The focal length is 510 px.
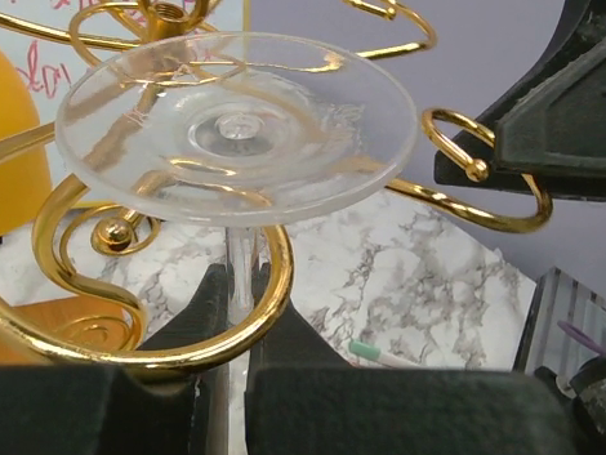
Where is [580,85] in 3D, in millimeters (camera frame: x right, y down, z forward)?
(78, -40, 145)

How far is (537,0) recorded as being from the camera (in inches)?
24.19

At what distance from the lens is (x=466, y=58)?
26.97 inches

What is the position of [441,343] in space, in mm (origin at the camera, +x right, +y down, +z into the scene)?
(155, 130, 582)

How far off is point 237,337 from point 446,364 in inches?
20.53

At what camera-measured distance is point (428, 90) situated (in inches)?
28.75

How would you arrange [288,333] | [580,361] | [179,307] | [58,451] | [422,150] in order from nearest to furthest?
[58,451] → [288,333] → [179,307] → [580,361] → [422,150]

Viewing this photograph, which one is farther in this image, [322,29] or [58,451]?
[322,29]

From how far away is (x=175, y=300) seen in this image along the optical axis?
1.563ft

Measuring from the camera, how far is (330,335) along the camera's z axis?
1.723ft

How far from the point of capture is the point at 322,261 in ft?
1.949

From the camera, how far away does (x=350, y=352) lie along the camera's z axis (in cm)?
52.0

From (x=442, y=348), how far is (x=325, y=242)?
17.8cm

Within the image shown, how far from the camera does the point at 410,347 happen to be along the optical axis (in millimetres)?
559

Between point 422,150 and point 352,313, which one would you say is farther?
point 422,150

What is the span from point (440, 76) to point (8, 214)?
61.6 centimetres

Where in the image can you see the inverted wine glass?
[239, 129]

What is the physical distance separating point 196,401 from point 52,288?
0.424 metres
